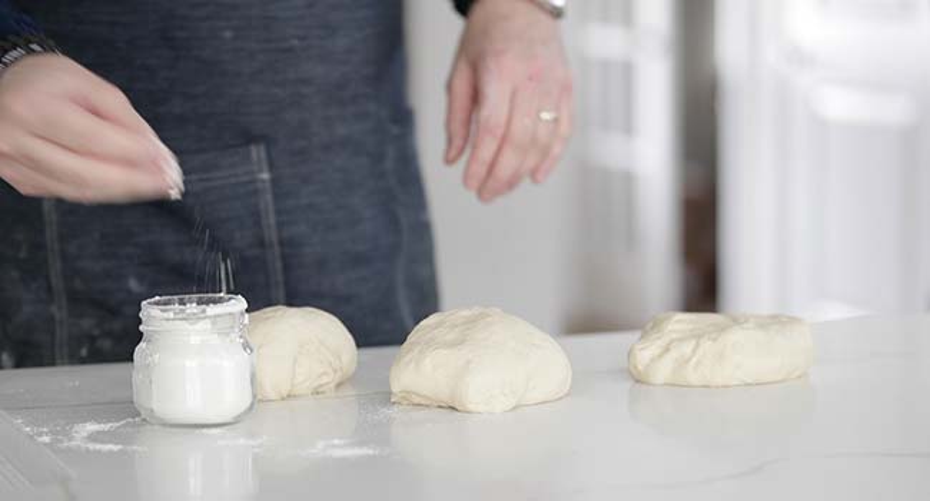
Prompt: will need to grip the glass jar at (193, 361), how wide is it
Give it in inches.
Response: 3 in

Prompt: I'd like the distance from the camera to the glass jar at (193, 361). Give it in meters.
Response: 1.51 m

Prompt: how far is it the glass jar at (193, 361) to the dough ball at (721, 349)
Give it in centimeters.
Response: 36 cm

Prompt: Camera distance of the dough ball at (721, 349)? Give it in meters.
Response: 1.62 m

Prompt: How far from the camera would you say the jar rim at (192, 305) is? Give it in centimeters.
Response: 152 cm

